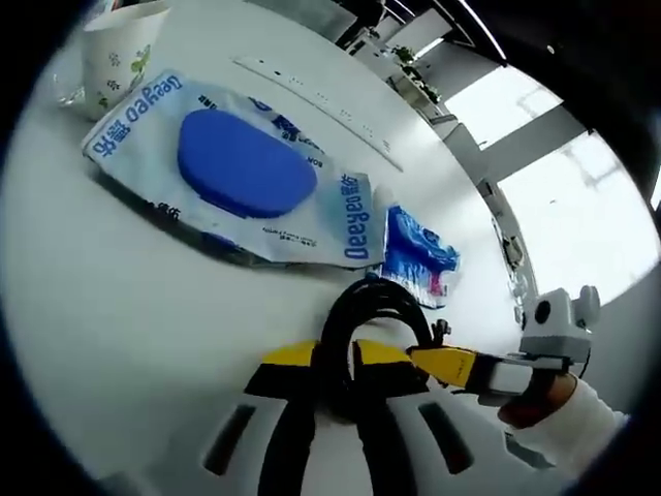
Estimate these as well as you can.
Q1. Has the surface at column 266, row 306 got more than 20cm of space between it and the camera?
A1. No

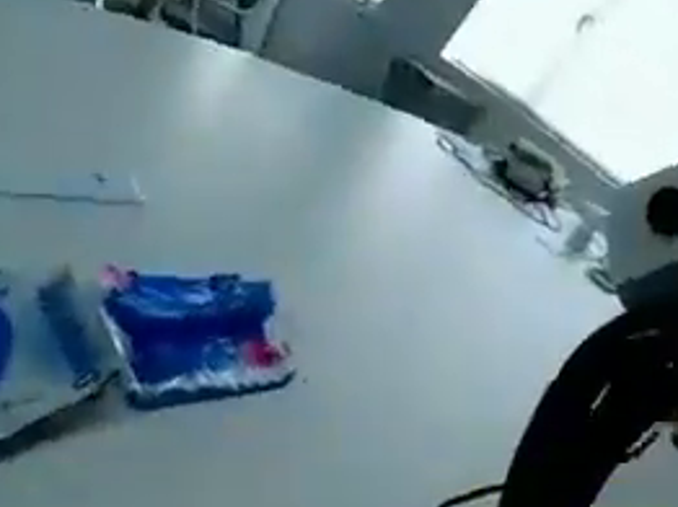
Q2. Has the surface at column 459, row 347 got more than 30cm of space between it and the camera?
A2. Yes

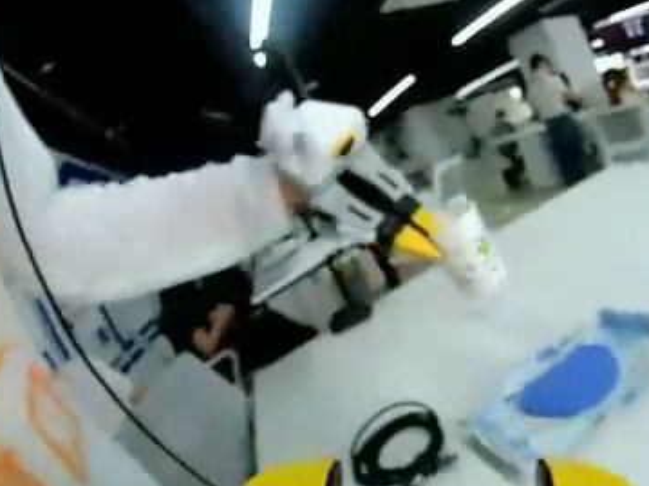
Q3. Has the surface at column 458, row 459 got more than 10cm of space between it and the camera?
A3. Yes

